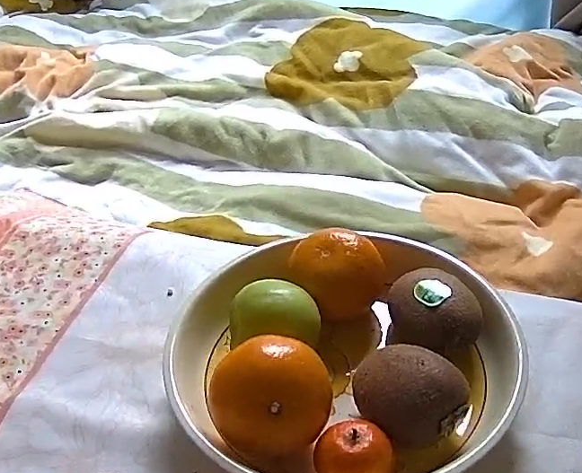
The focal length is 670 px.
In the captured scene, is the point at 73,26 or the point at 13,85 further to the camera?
the point at 73,26

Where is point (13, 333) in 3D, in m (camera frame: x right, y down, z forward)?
(-0.192, 0.062, 0.432)

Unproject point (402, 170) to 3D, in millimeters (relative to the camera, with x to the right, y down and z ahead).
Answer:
(148, -90, 887)

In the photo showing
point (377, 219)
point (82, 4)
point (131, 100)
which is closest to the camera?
point (377, 219)

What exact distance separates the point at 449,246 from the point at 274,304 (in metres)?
0.421

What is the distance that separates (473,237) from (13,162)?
28.20 inches

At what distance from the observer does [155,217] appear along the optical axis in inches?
33.67

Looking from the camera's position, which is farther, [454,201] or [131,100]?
[131,100]

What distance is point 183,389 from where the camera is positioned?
1.149 feet

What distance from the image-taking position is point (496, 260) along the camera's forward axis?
0.723 meters

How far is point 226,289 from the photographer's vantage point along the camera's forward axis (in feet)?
1.364

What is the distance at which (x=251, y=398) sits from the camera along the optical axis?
0.311 m

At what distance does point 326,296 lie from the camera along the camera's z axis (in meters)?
0.390

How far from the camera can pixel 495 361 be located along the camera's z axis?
0.368m

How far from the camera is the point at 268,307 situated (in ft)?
1.186

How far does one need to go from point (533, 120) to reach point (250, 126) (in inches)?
15.86

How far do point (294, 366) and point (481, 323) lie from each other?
12.1cm

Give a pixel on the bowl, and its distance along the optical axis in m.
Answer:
[186, 392], 0.351 m
